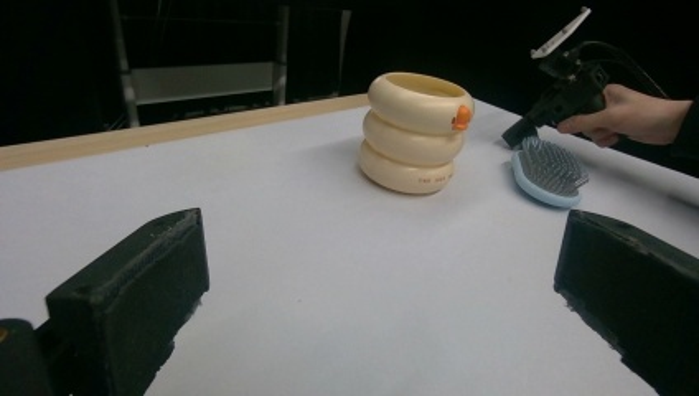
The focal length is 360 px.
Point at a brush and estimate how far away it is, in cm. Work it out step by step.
Position in the image: (549, 170)
Edges: (513, 155), (577, 187)
Size in pixels = sqrt((577 - 513)^2 + (187 - 155)^2) = 72 px
Physical size ≈ 7.8 cm
Distance from the camera = focal length * physical size / size in pixels = 360 * 7.8 / 72 = 39.0 cm
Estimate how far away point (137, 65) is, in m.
1.479
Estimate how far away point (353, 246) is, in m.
0.282
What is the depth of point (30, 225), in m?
0.245
